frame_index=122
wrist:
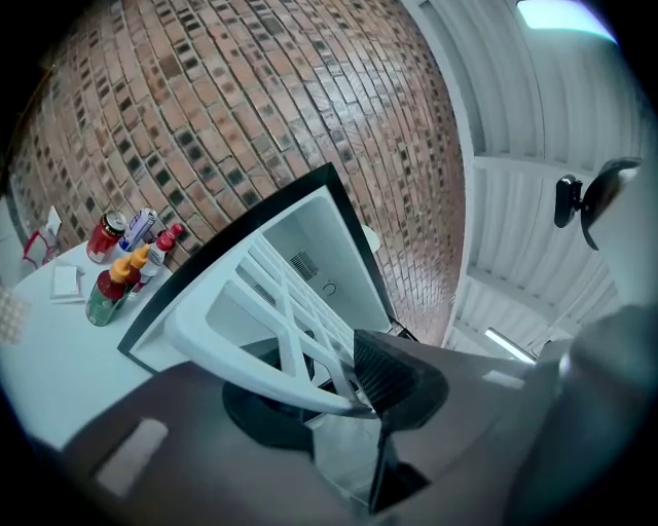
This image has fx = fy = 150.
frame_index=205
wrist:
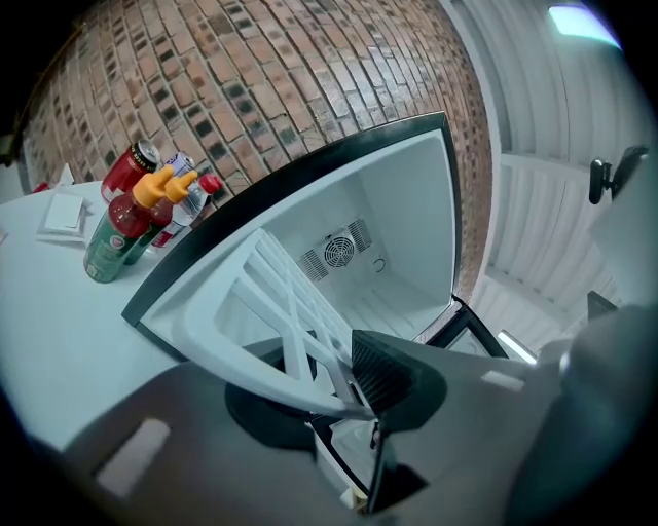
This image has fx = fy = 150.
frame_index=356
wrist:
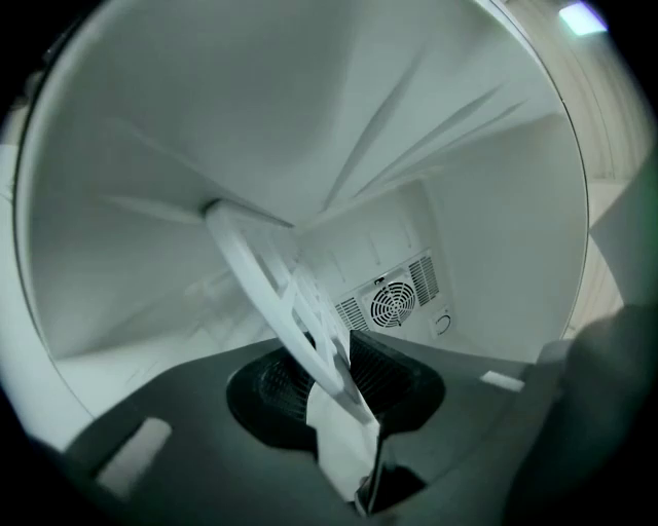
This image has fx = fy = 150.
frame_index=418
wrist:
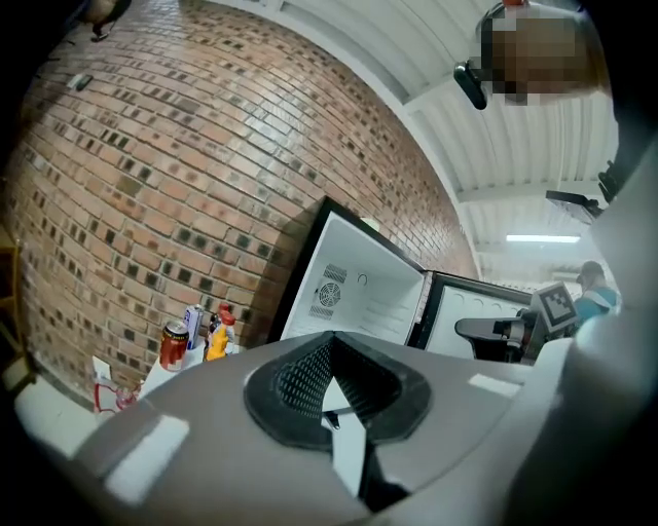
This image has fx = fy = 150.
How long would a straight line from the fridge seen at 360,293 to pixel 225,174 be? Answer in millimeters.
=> about 650 mm
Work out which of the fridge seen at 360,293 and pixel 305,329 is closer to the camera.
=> pixel 305,329
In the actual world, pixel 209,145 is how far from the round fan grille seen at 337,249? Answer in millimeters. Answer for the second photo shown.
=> about 439 mm
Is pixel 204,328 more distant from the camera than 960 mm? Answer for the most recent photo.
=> no
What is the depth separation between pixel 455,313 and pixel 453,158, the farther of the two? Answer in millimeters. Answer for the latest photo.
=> about 1015 mm
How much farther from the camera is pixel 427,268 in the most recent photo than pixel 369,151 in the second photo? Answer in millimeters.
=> 1083 mm
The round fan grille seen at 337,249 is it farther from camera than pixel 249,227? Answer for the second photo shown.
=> yes
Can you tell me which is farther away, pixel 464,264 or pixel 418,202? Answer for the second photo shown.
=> pixel 464,264
